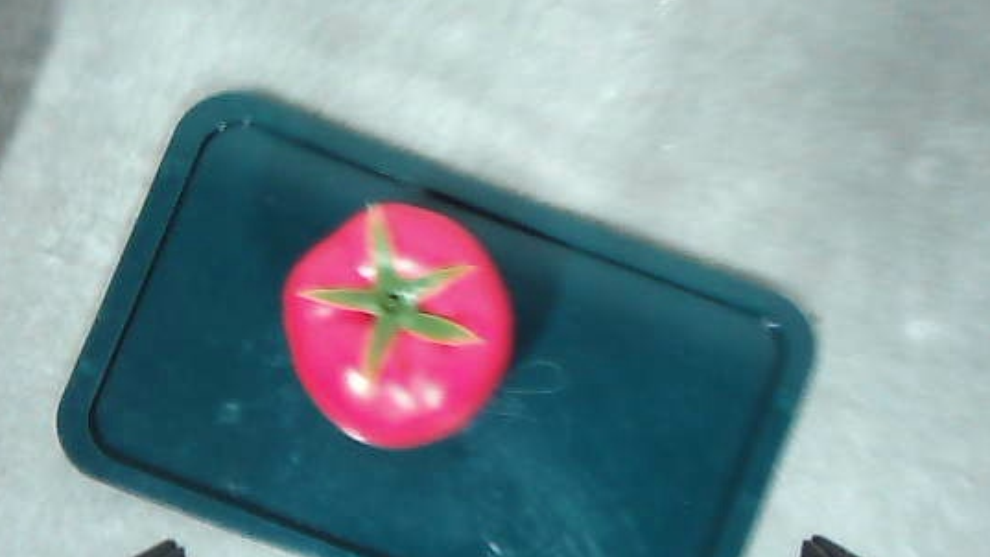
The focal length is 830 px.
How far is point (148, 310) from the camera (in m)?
0.320
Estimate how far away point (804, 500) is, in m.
0.323
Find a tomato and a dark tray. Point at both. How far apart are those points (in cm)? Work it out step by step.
Tomato: at (397, 314), depth ≈ 26.1 cm
Dark tray: at (577, 526), depth ≈ 31.8 cm
Difference across the image ≈ 10.0 cm
Depth difference = 31.8 - 26.1 = 5.7 cm
Straight-line distance = √(difference across the image² + depth difference²) = √(10.0² + 5.7²) = 11.5 cm
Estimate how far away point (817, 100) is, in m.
0.330
